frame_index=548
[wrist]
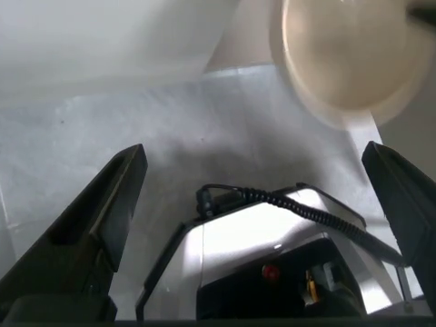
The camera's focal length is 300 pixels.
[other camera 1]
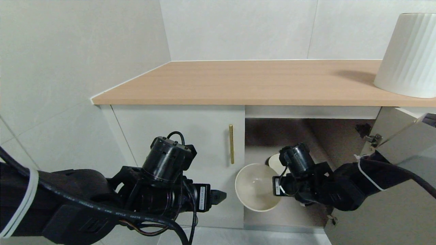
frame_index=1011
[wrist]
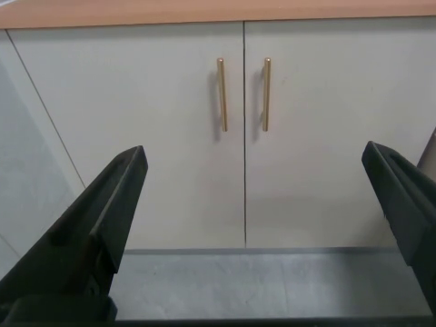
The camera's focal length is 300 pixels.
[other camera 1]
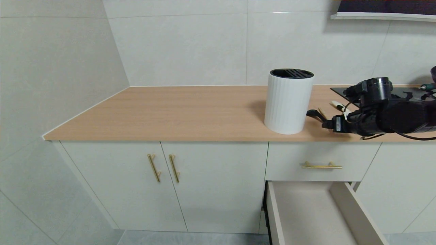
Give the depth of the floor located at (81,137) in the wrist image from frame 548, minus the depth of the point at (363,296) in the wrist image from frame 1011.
-20.5 centimetres

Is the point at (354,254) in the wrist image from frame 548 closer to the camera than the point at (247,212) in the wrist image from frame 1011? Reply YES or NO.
YES

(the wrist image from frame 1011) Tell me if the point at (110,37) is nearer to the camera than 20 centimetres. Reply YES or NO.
NO

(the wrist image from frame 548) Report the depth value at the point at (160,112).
70.0 centimetres

